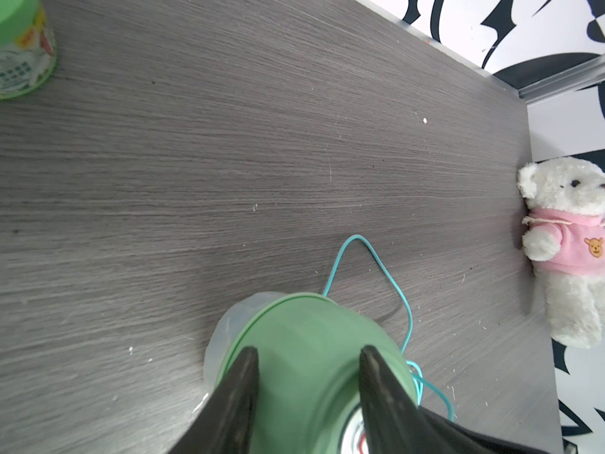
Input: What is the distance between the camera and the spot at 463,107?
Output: From where the picture was taken, the spot at 463,107 is about 38.9 centimetres away.
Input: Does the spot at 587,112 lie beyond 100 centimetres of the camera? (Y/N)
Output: N
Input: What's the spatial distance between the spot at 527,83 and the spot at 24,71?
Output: In the real scene, the spot at 527,83 and the spot at 24,71 are separated by 79.3 centimetres, point to point.
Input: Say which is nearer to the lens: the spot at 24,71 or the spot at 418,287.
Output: The spot at 24,71 and the spot at 418,287 differ in depth, and the closer of them is the spot at 24,71.
